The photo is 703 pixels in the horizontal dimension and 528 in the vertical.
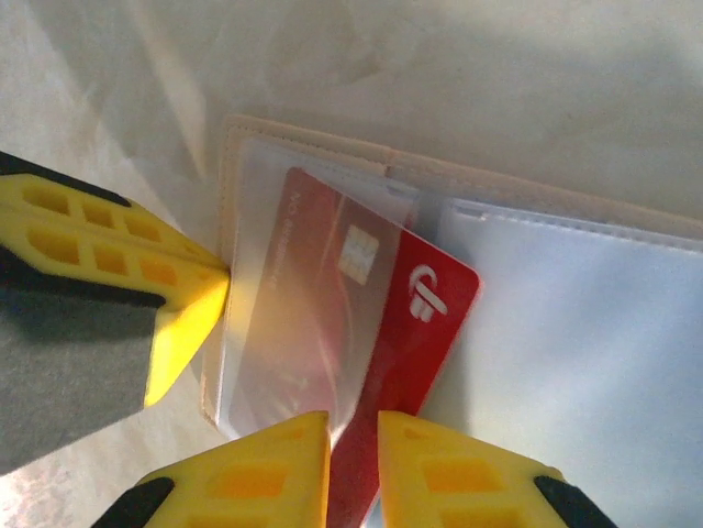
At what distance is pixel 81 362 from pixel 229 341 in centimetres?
4.6

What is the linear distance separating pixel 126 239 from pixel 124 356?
0.031 meters

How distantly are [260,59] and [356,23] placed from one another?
33mm

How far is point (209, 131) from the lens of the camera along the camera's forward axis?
0.445 ft

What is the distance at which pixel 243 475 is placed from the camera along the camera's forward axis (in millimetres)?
70

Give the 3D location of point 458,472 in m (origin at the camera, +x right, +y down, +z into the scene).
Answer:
(0.018, 0.034, 0.071)

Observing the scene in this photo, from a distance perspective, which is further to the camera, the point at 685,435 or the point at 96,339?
the point at 96,339

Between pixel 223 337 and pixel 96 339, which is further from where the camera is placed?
pixel 223 337

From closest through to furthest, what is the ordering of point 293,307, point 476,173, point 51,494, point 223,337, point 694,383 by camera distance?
point 694,383
point 476,173
point 293,307
point 223,337
point 51,494

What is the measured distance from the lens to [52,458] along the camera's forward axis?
0.275 metres

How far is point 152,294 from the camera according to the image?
0.324 feet

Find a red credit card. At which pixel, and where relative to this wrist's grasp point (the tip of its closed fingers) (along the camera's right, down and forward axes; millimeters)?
(423, 292), offset (13, -31, -11)

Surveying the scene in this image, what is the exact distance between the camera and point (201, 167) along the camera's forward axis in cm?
14.1

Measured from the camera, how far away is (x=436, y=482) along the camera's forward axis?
0.070 meters

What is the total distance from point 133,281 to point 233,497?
5.6 cm

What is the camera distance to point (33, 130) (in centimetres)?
21.8

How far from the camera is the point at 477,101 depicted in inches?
3.37

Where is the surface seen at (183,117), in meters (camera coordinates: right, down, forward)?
(-0.056, -0.050, 0.143)
